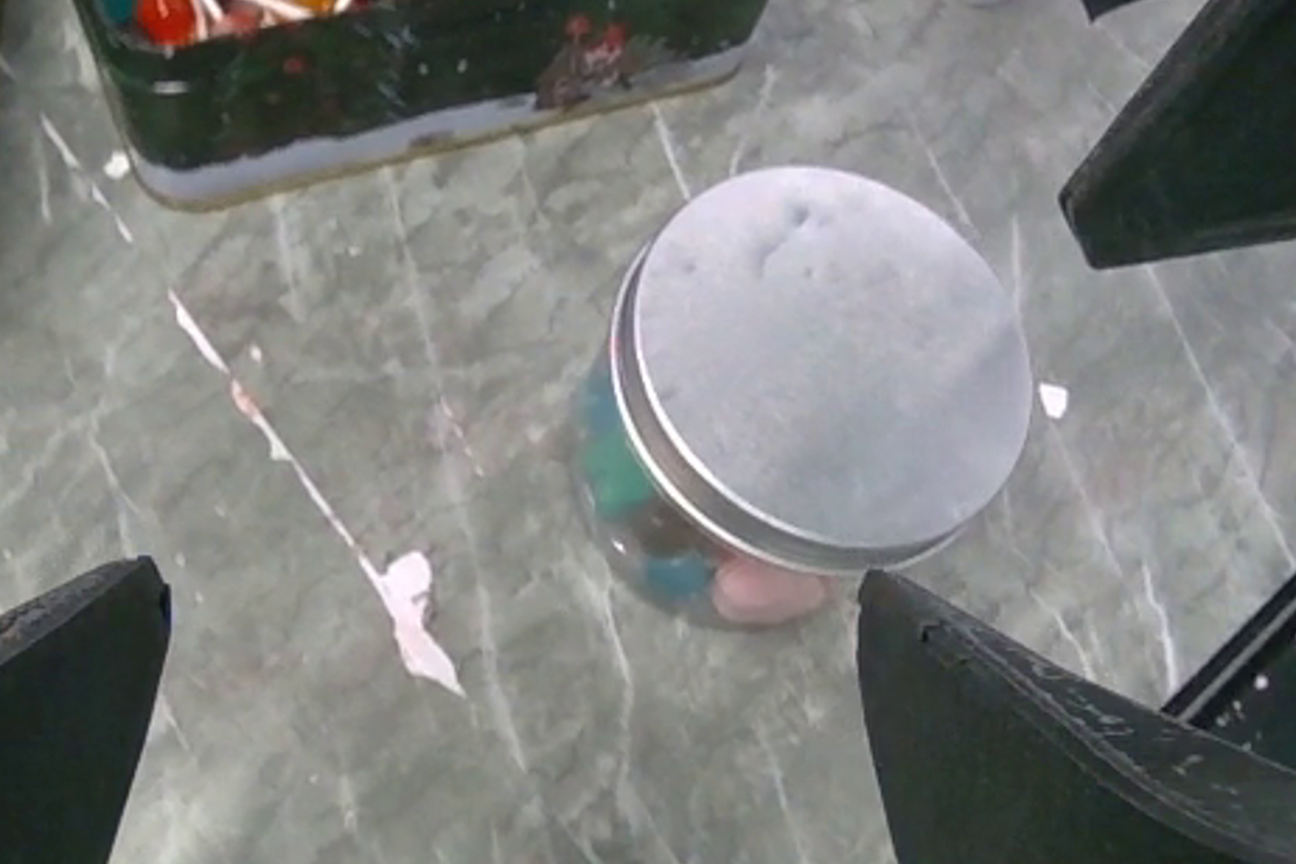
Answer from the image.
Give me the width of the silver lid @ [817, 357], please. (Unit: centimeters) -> 7.9 centimeters.
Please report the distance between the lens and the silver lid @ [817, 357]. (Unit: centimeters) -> 23.0 centimeters.
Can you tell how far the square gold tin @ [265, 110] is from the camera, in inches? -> 10.6 inches.
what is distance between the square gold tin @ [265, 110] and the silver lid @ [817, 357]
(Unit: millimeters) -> 135 millimeters.
